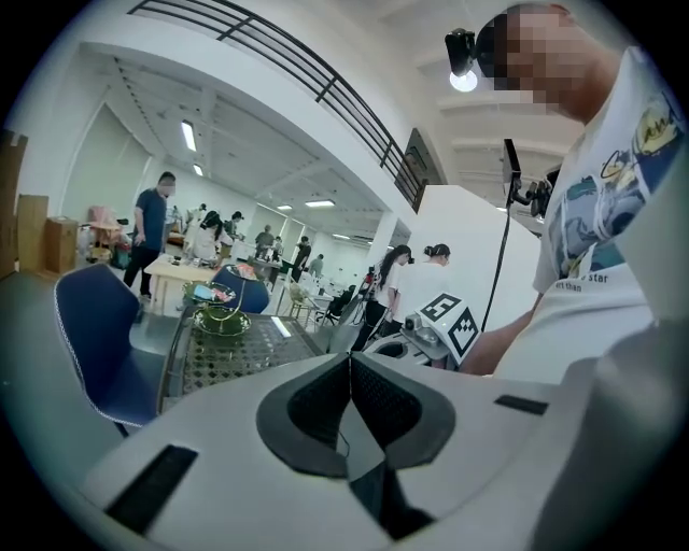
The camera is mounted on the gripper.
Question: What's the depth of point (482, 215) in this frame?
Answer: about 2.60 meters

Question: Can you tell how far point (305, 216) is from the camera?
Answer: about 4.86 meters

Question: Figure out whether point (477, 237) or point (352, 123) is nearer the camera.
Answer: point (352, 123)

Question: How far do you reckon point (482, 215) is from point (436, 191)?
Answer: about 1.26 meters

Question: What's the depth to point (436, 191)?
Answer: about 3.37 meters

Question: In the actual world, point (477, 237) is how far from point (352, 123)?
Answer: about 3.02 meters

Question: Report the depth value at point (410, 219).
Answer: about 3.45 meters

